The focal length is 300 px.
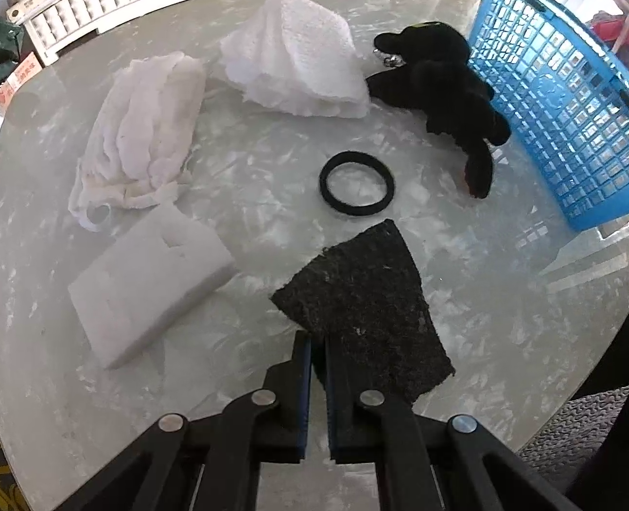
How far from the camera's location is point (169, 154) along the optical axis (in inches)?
6.37

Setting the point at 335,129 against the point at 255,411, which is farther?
the point at 335,129

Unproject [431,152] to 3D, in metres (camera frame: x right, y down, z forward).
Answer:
(0.087, -0.077, 0.201)

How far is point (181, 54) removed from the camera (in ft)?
0.648

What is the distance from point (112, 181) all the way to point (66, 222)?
0.176 feet

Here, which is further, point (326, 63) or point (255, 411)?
point (326, 63)

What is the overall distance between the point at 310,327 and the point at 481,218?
0.486 ft

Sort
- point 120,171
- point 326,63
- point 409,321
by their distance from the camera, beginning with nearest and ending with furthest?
point 409,321 → point 120,171 → point 326,63

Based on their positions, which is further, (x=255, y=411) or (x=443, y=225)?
(x=443, y=225)

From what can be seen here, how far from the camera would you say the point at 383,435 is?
0.198ft

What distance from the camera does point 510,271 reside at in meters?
0.175

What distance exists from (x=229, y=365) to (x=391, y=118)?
203 mm

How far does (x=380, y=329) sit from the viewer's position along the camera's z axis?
122mm

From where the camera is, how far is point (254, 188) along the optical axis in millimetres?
176

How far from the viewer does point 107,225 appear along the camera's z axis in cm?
15.5

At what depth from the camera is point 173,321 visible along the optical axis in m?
0.143

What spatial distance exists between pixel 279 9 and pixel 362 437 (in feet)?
0.842

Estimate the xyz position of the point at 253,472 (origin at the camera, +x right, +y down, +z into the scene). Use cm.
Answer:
(-1.4, 4.7, 5.2)

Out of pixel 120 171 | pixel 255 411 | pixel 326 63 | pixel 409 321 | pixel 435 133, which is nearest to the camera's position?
pixel 255 411

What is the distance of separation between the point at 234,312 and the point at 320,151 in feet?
0.378

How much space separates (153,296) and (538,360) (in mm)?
246

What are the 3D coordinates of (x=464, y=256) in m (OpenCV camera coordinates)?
(0.095, 0.000, 0.173)

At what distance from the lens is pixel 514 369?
0.508 ft
